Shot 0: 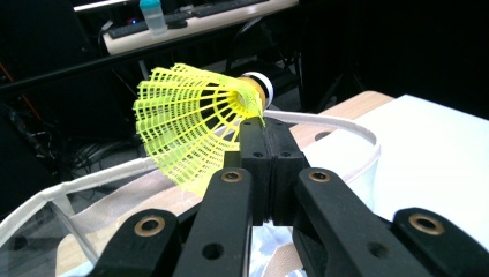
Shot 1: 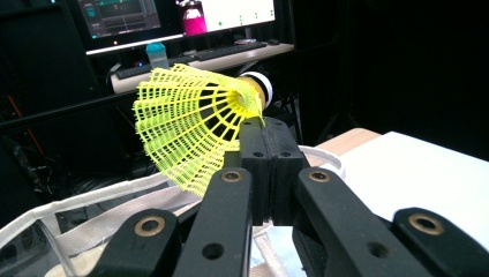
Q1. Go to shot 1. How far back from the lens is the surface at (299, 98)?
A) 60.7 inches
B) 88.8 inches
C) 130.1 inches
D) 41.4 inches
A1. A)

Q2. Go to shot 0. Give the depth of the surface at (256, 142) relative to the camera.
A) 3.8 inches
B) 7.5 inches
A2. A)

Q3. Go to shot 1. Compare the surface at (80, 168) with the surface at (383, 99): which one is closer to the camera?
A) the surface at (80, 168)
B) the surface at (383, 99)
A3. B)

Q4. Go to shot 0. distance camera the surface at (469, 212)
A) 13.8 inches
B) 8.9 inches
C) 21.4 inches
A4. A)

